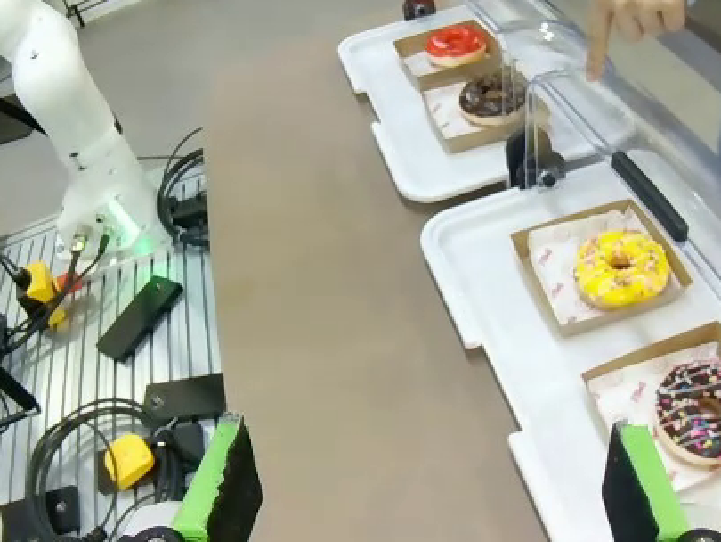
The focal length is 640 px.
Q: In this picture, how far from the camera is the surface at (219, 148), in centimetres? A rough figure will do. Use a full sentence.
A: The estimated depth of the surface at (219, 148) from the camera is 94 centimetres.
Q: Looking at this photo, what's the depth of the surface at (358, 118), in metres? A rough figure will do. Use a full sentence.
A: From the viewpoint of this photo, the surface at (358, 118) is 0.91 metres away.
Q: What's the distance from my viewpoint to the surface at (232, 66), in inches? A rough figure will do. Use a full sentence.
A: From the viewpoint of this photo, the surface at (232, 66) is 44 inches away.
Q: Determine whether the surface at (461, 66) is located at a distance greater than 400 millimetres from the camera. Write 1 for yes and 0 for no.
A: 1
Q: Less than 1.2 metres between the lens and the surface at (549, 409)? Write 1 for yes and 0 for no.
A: 1
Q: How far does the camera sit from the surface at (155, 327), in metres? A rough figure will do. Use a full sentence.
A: The estimated depth of the surface at (155, 327) from the camera is 0.93 metres.
